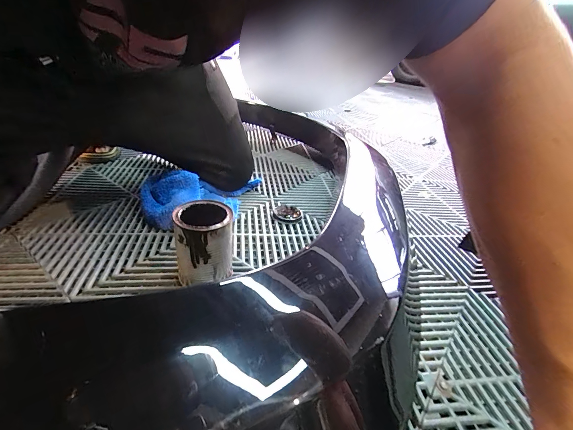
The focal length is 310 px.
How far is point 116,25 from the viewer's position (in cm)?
21.3

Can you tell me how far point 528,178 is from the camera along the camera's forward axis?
0.557 feet

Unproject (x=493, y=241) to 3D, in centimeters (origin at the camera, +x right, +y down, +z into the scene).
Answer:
(13.0, 1.6, 19.3)

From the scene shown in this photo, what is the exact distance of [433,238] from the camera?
1.962ft

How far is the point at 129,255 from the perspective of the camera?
1.538 ft

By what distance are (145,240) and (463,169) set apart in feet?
1.522

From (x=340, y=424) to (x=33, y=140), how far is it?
54.1 cm

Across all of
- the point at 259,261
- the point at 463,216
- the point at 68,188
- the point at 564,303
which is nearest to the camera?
the point at 564,303

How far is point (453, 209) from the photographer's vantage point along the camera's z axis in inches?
28.36

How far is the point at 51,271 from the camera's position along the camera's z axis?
0.424 m

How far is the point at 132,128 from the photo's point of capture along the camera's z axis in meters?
0.499

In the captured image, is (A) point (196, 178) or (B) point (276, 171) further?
(B) point (276, 171)

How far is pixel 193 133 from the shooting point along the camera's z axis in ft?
1.772

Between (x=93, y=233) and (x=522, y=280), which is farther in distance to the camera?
(x=93, y=233)

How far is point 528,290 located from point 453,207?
1.986 feet

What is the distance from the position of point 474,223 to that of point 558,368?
3.58 inches

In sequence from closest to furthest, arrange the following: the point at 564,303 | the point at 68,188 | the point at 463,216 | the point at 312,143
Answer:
1. the point at 564,303
2. the point at 68,188
3. the point at 463,216
4. the point at 312,143

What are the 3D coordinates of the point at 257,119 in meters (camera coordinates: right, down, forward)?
(-0.093, -0.308, 0.989)

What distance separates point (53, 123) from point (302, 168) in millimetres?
544

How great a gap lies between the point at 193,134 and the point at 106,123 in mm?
133

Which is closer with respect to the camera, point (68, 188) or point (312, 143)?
point (68, 188)

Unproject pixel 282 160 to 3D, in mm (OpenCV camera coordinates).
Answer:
(-12, -156, 879)

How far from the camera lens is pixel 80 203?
0.579 m
